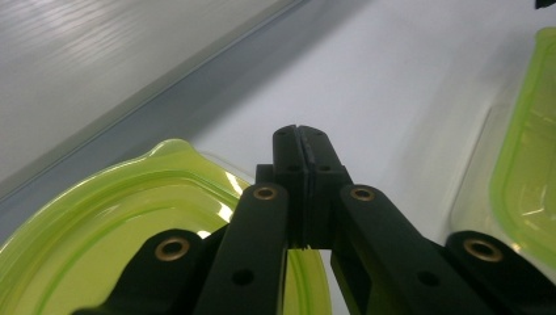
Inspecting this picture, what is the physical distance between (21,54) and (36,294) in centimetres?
14.8

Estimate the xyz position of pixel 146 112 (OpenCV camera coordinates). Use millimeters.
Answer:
(-85, -29, 182)

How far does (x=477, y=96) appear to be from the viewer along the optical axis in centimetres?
21.5

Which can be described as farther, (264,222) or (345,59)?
(345,59)

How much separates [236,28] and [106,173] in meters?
0.129

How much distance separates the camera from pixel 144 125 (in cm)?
17.9

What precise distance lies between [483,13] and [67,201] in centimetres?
34.9

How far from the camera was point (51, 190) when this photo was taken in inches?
6.16

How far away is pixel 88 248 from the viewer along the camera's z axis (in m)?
0.131

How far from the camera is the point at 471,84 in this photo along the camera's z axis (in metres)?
0.219

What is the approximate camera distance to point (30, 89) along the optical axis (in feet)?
0.543

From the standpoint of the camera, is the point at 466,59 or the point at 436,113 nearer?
the point at 436,113

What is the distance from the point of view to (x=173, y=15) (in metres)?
0.202

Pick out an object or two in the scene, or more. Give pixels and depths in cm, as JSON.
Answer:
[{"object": "green lid", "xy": [99, 223], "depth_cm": 13.8}]

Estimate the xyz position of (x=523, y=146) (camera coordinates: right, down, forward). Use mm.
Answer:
(174, -8, 200)

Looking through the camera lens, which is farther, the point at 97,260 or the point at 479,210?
the point at 479,210

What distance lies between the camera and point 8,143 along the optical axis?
150mm

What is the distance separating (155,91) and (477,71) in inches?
9.62
